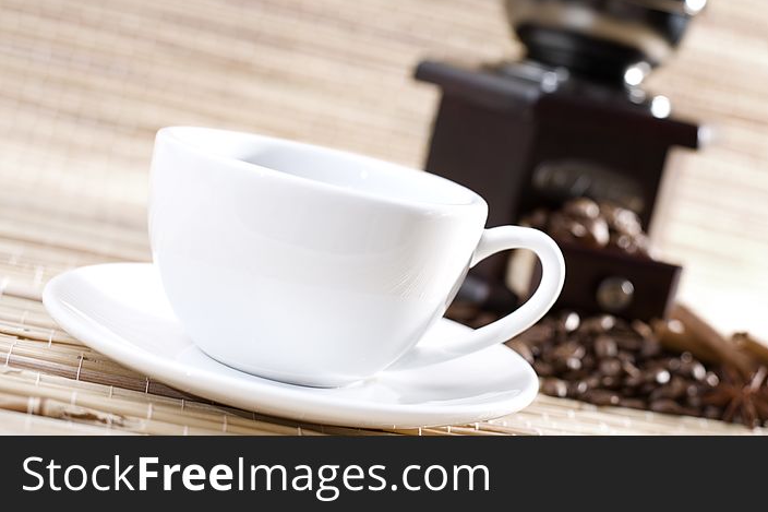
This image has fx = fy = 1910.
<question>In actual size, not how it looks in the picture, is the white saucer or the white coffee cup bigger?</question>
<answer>the white saucer</answer>
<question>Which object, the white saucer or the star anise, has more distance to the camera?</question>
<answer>the star anise</answer>
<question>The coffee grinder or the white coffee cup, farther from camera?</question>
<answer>the coffee grinder</answer>
